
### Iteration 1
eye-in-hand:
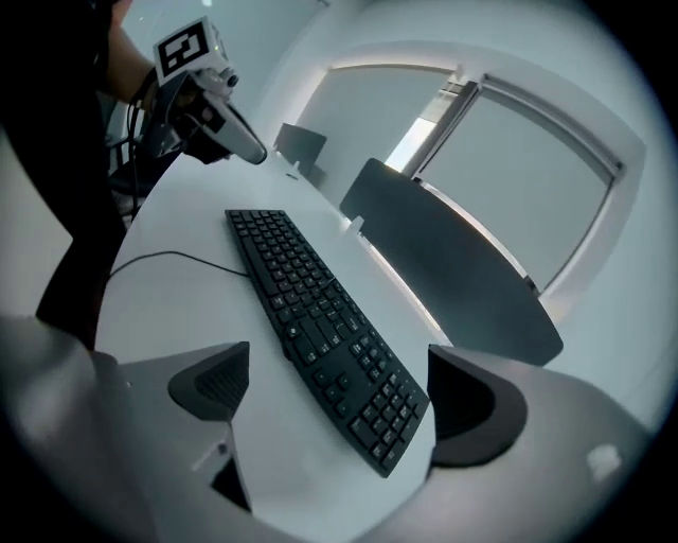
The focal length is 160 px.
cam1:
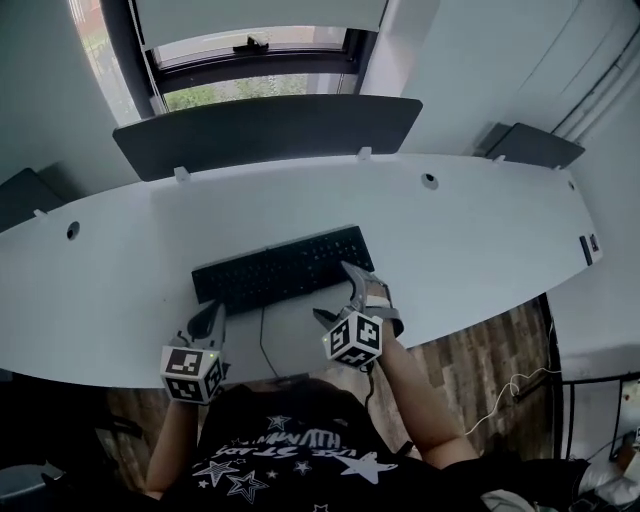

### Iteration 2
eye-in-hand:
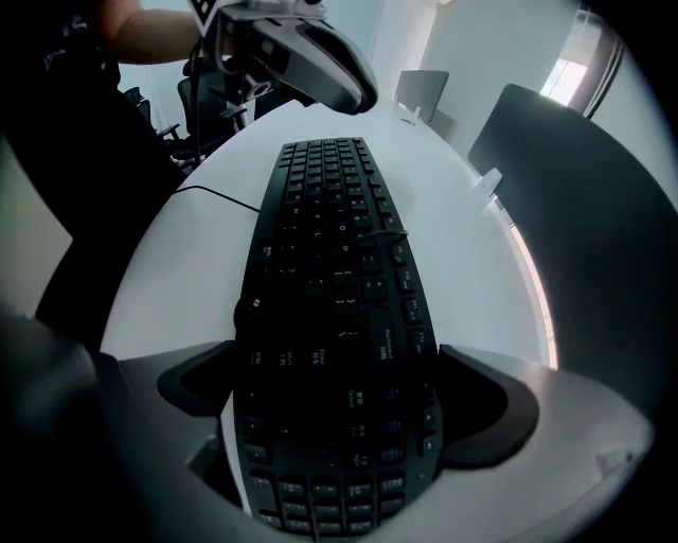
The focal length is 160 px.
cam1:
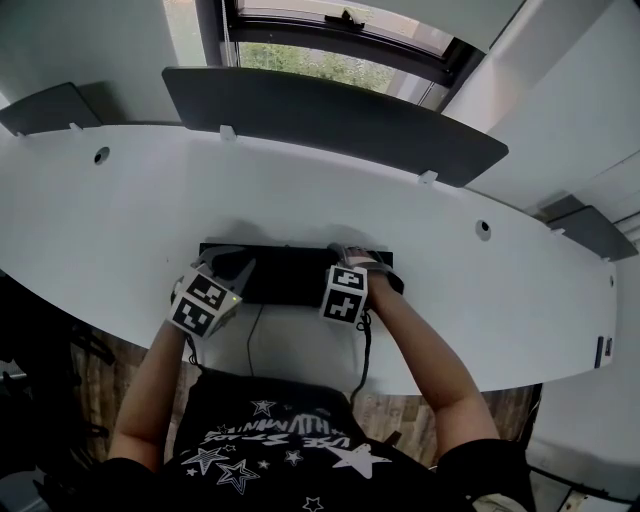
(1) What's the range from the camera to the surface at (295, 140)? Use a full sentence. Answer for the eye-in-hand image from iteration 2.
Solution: The distance from the camera to the surface at (295, 140) is 25.8cm.

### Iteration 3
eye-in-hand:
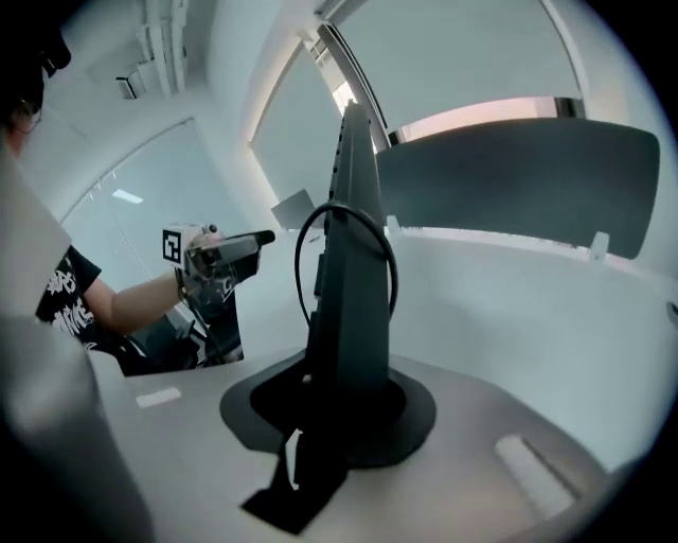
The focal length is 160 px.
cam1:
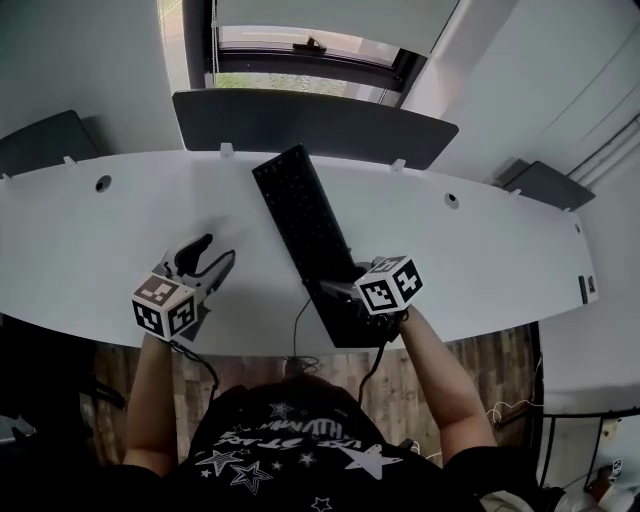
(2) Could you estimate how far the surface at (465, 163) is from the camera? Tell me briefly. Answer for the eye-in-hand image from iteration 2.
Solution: The surface at (465, 163) lies at roughly 32.6cm from the camera.
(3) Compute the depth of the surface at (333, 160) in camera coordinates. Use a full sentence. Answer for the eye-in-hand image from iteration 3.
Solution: The picture puts the surface at (333, 160) at a depth of 71.8cm.
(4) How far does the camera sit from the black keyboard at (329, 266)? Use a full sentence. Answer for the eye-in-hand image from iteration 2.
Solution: The black keyboard at (329, 266) lies at roughly 11.7cm from the camera.
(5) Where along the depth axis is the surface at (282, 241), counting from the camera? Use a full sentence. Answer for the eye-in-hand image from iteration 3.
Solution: The picture puts the surface at (282, 241) at a depth of 110.0cm.
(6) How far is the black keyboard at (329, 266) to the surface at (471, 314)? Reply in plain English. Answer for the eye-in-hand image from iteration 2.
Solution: Straight-line distance, the black keyboard at (329, 266) to the surface at (471, 314): 14.6cm.
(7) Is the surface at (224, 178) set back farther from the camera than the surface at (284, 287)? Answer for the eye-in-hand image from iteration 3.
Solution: yes
